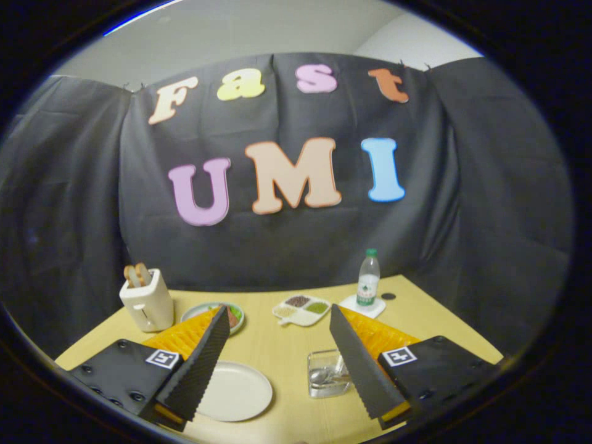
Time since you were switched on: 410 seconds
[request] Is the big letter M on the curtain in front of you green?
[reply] No, the letter M is a peach-orange colour.
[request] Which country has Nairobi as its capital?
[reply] Kenya.
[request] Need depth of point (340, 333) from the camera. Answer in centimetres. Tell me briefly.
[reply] The distance between the lens and point (340, 333) is 11.1cm.
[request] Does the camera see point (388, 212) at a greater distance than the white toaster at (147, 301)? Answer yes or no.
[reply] Yes
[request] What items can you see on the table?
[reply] A toaster with bread, a bottle, plates, a divided dish and a clear container.
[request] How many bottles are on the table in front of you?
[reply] Just one.
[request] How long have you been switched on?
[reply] 410 seconds.
